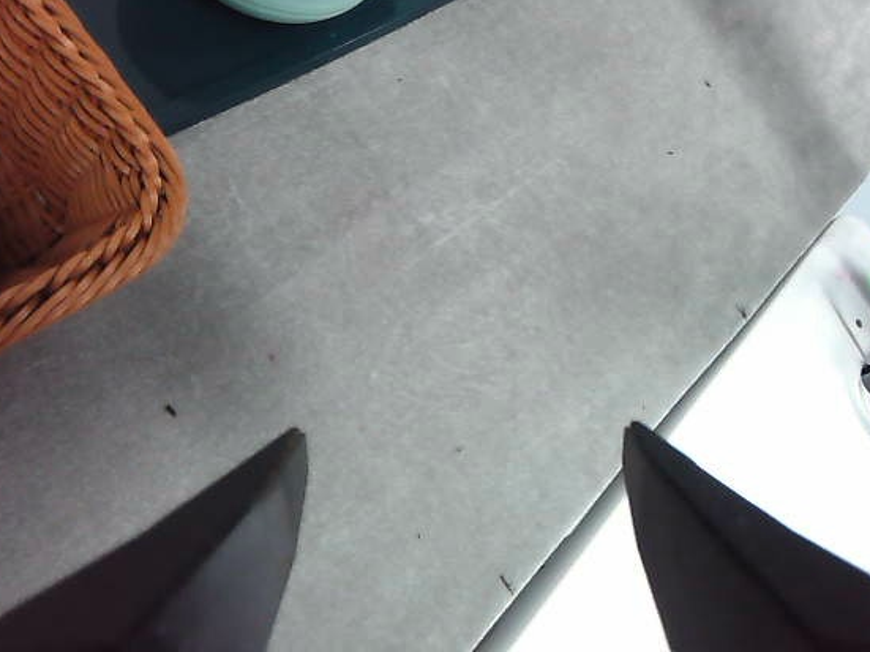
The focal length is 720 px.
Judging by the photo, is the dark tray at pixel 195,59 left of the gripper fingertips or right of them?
left
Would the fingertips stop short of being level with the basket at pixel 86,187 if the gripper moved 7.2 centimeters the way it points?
yes
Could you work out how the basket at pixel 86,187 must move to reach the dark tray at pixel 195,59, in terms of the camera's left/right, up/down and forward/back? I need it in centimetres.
right by 1.3 centimeters; up by 6.6 centimeters; forward by 6.9 centimeters
